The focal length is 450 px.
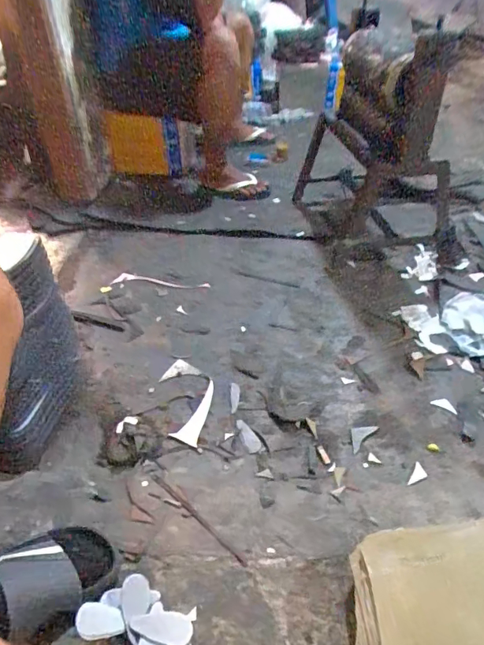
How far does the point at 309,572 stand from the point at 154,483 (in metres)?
0.275

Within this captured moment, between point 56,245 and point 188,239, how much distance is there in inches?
15.64

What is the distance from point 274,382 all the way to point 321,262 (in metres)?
0.439

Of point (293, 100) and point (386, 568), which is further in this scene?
point (293, 100)

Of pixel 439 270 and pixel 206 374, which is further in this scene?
pixel 439 270

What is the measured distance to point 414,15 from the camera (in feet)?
7.315

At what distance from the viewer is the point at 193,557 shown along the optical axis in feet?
1.916

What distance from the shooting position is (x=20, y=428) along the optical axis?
0.714 meters

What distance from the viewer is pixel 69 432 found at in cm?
80.7

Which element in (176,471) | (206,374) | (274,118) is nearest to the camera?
(176,471)

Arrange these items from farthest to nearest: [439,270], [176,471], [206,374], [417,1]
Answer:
[417,1], [439,270], [206,374], [176,471]

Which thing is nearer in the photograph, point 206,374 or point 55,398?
point 55,398

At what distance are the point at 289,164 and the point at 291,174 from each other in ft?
0.119

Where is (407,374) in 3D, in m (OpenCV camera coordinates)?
(0.330, 0.105, 0.890)

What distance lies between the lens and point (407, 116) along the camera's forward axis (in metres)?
1.020

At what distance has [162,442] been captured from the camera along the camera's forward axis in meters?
0.780

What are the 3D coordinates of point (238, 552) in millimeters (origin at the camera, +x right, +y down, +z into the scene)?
(-5, 304, 589)

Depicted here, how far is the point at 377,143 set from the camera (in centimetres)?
115.0

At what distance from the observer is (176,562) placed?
57.7 centimetres

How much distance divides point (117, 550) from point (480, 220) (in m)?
1.296

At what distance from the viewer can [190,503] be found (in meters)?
0.671

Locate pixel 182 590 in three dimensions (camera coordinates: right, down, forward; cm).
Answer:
(-7.4, 33.2, 55.0)

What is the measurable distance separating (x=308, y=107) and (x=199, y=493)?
6.042 feet
